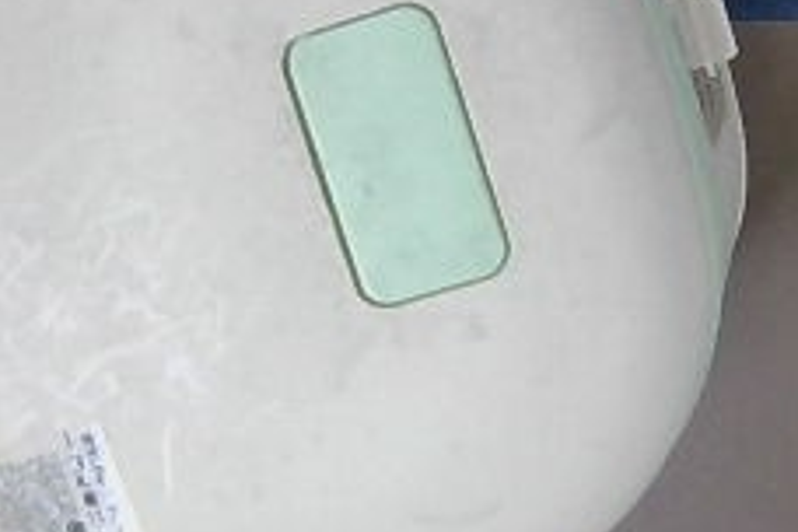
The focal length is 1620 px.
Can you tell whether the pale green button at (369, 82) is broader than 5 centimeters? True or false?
false
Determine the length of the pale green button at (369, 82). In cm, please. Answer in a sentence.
My estimate is 4.4 centimeters.
